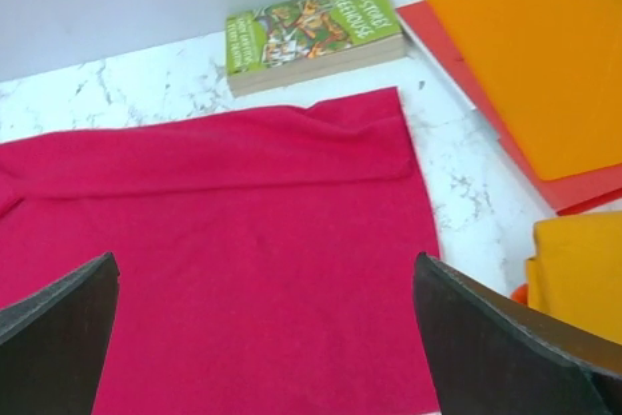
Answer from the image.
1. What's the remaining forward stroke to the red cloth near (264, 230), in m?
0.207 meters along the approach axis.
